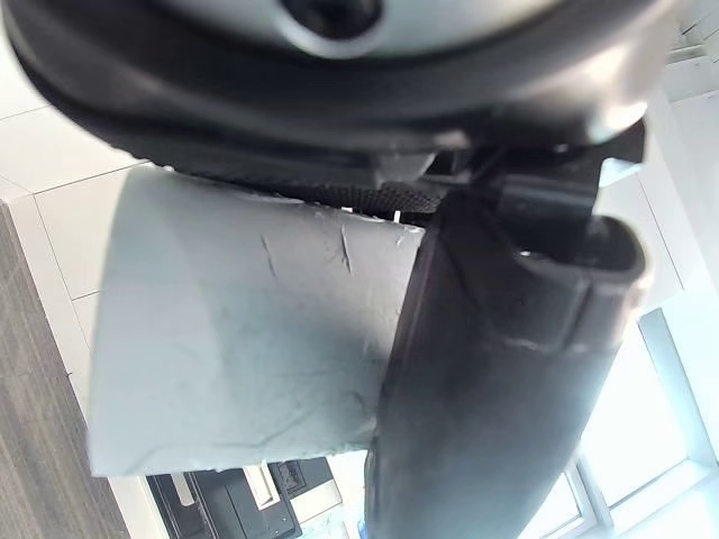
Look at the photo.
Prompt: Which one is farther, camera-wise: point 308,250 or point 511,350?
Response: point 308,250

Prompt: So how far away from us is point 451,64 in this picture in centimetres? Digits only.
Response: 5.1

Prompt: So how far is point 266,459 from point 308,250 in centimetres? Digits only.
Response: 5.0

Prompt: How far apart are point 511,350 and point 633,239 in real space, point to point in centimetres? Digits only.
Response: 2.9

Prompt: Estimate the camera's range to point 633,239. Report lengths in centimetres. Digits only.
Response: 6.1

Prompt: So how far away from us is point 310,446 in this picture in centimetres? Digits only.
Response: 8.2

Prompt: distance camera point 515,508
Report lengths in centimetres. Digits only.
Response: 7.1

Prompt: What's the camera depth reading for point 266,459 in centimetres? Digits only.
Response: 8.0

